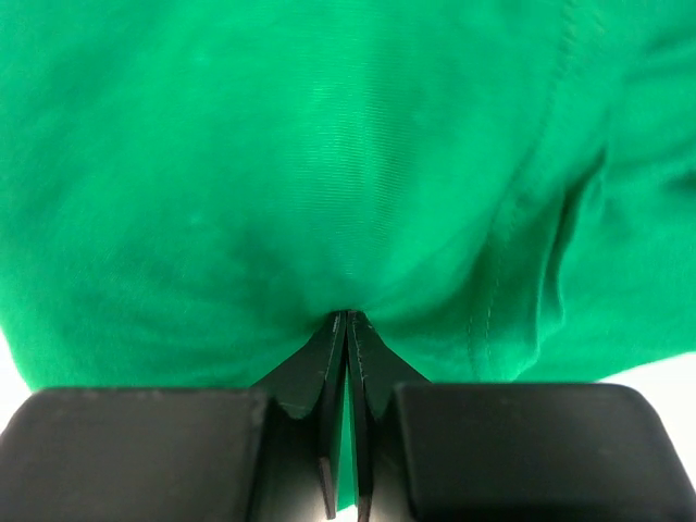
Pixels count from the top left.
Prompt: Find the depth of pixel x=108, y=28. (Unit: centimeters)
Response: approximately 10.3 cm

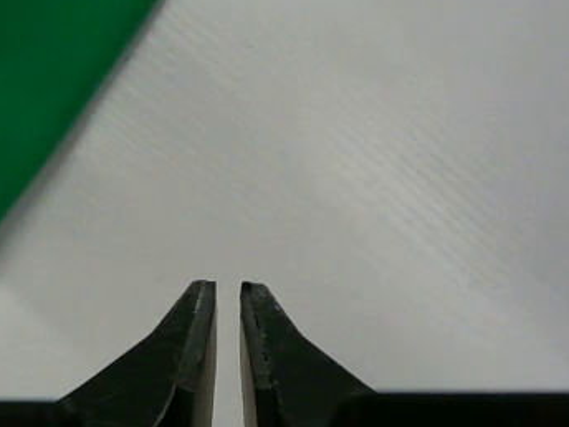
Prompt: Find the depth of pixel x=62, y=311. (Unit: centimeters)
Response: approximately 28.0 cm

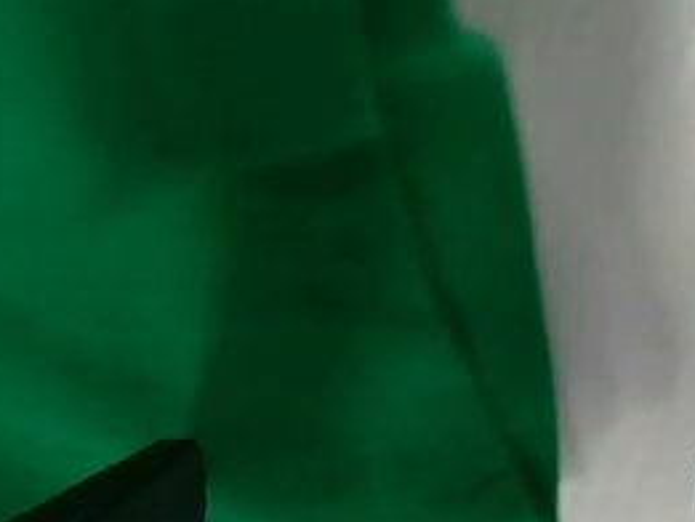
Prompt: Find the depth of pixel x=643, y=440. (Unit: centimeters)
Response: approximately 16.1 cm

